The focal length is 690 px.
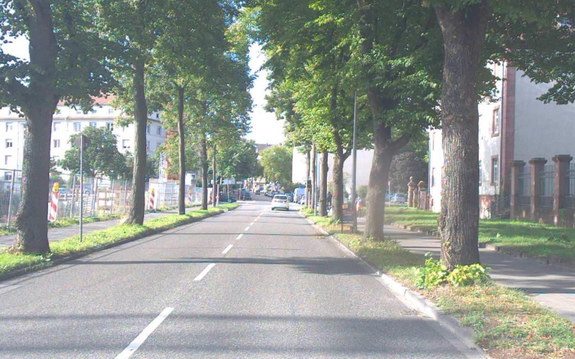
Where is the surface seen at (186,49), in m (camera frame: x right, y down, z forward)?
(-3.99, -4.89, 27.38)

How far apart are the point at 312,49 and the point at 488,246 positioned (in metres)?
12.8

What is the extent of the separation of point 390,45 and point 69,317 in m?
14.7

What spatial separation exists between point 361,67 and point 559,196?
21.4 metres

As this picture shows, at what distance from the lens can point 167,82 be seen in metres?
37.6

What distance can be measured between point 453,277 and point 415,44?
460 inches

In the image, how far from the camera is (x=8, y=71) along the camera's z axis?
14.8 m

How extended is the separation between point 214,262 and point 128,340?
875 centimetres

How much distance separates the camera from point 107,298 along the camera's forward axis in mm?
10197

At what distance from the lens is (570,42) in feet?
61.0

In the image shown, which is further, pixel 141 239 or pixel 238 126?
pixel 238 126

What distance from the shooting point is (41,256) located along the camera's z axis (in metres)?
15.2

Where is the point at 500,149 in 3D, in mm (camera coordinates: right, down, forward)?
(14693, -1952, 47004)

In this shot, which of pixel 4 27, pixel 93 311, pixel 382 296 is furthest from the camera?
pixel 4 27

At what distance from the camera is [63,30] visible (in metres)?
17.6

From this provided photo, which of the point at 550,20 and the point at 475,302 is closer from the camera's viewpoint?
the point at 475,302

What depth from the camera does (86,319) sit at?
8.56 meters

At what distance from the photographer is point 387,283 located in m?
12.5

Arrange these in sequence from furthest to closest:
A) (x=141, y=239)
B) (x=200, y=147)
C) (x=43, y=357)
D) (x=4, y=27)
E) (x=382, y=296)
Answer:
(x=200, y=147), (x=141, y=239), (x=4, y=27), (x=382, y=296), (x=43, y=357)

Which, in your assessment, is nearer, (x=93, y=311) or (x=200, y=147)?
(x=93, y=311)

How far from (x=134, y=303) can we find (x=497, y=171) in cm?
4205

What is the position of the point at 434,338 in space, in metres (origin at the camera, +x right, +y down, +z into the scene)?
(1.66, 1.71, 7.71)

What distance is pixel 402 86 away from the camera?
66.3 ft
